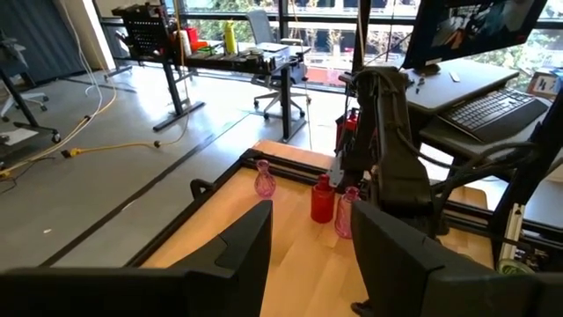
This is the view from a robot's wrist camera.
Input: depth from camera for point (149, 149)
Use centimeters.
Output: approximately 269 cm
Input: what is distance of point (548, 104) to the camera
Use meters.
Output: approximately 1.03 m
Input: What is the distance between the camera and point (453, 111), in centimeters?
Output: approximately 98 cm
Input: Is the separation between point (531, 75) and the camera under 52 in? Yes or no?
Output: no
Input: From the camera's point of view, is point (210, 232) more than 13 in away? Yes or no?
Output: yes
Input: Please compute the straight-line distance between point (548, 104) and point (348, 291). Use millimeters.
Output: approximately 1056 mm
